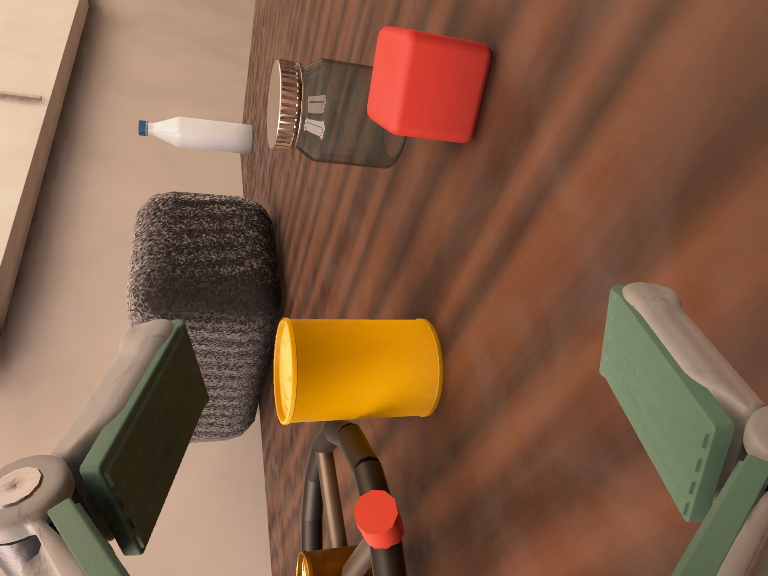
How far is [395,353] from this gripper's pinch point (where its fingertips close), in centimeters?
19.3

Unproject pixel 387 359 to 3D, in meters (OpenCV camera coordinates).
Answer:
(0.002, 0.041, 0.324)

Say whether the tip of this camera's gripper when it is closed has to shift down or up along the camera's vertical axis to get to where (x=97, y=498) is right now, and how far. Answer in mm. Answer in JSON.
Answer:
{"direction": "down", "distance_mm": 23}

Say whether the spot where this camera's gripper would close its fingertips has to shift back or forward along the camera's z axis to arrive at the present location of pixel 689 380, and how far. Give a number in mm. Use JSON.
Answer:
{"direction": "back", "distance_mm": 37}

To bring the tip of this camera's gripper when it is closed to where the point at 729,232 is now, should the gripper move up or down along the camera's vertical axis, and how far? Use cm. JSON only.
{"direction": "up", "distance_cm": 2.9}

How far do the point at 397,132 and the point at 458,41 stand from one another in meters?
0.052

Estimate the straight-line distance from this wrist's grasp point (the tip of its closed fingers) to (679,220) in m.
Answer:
0.105

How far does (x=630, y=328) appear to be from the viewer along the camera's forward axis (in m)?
0.117

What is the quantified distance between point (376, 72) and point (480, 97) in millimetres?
59

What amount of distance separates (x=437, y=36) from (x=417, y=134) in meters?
0.047

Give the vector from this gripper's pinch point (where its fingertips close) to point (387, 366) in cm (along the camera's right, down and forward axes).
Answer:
(-0.1, 3.2, 18.7)

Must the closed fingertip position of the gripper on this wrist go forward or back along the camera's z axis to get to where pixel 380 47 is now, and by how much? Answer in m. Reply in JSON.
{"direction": "forward", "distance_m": 0.166}

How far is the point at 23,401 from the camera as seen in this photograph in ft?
4.181

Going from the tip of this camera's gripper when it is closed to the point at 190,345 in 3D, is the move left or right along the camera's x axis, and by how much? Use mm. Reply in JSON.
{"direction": "left", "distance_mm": 48}

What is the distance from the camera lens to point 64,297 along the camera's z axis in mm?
1478

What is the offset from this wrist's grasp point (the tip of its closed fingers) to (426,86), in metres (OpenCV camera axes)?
(0.018, -0.113, 0.145)

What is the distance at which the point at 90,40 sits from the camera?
90.10 inches

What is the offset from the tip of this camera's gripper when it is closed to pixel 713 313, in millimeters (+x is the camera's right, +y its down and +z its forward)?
(93, -6, 30)

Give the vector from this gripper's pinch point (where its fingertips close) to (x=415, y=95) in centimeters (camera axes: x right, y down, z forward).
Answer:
(1.2, -10.8, 14.6)

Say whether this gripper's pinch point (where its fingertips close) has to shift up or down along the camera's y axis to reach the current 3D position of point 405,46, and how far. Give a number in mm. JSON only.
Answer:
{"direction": "up", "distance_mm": 128}
